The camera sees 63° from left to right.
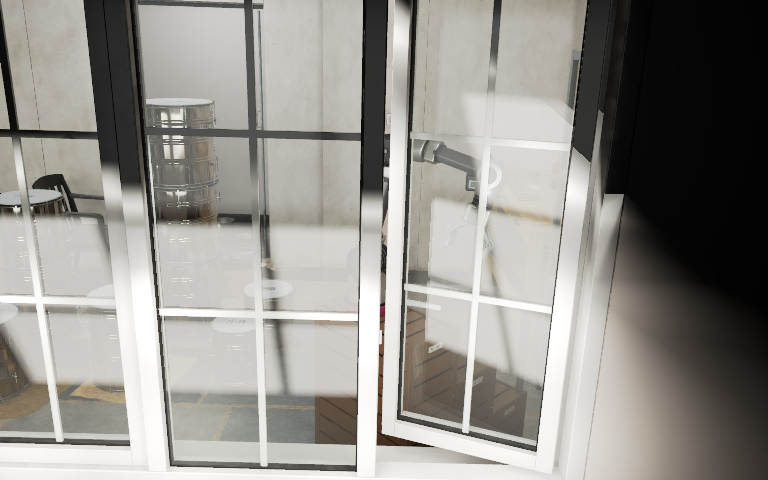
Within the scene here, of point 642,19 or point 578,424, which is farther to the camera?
point 578,424

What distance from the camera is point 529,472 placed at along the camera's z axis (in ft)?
5.738

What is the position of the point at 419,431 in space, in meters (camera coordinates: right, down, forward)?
(0.104, 0.560, 1.850)

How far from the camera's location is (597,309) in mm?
1557

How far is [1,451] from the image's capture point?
1716 mm

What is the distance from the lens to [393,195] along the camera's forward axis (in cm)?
167.7

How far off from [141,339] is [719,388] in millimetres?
1476

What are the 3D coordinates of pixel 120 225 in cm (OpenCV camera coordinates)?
(-63.5, -3.5, 152.3)

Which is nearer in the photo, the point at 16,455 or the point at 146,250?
the point at 146,250

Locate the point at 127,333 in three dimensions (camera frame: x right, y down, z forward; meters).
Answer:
(-0.653, 0.238, 1.608)

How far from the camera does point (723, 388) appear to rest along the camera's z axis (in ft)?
5.313

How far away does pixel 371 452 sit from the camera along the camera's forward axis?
168.4 cm

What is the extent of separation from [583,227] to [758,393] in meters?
0.638

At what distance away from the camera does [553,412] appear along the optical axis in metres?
1.684

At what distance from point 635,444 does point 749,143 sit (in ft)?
2.665

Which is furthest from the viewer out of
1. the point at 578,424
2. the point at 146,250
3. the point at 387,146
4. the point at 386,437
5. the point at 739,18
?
the point at 386,437

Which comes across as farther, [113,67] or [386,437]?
[386,437]

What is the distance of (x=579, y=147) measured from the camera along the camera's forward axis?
147.9 centimetres

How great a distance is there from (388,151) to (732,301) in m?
1.088

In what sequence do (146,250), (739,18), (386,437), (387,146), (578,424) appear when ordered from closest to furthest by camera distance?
(739,18), (146,250), (578,424), (387,146), (386,437)

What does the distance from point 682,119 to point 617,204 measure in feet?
0.763

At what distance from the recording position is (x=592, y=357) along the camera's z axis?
5.236ft

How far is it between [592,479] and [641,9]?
1192 millimetres
